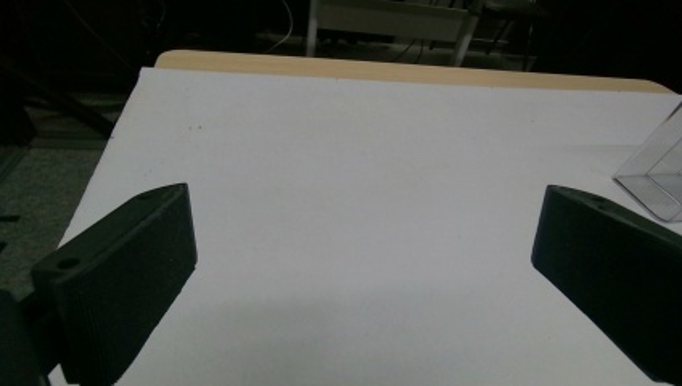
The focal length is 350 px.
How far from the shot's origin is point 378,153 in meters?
0.303

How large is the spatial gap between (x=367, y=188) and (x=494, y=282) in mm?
108

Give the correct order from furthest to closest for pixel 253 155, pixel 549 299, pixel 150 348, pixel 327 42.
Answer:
pixel 327 42
pixel 253 155
pixel 549 299
pixel 150 348

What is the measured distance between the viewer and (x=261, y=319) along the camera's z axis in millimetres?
181

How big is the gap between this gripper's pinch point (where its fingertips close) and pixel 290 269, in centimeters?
10.8

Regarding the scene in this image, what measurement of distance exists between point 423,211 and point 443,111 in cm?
16.2

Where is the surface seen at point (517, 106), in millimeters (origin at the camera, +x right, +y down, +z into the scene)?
(213, -102, 415)

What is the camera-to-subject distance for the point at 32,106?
129.1 cm

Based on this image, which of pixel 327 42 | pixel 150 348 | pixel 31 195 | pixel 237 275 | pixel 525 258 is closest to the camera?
pixel 150 348

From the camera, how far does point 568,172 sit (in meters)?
0.329

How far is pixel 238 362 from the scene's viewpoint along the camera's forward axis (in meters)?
0.165

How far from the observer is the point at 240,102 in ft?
1.074

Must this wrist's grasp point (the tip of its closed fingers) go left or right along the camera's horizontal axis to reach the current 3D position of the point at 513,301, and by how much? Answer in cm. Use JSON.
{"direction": "right", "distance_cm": 9.7}

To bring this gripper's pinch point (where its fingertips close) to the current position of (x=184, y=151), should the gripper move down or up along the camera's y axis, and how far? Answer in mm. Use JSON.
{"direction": "up", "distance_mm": 37}

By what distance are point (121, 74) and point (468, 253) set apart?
5.383ft

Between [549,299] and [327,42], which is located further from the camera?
[327,42]

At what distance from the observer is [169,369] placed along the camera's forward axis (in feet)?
0.518

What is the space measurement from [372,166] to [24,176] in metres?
1.278

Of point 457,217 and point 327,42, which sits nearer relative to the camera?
point 457,217

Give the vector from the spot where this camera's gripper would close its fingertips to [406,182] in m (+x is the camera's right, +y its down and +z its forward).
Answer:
(0.043, -0.015, 0.167)

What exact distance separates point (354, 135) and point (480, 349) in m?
0.197

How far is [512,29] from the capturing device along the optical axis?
7.292 feet

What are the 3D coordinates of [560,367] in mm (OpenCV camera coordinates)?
(121, 96, 188)

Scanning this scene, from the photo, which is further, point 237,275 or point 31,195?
point 31,195

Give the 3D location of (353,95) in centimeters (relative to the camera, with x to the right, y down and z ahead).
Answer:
(1.5, -10.3, 37.1)

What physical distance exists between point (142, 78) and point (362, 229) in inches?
10.34

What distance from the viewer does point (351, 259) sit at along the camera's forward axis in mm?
217
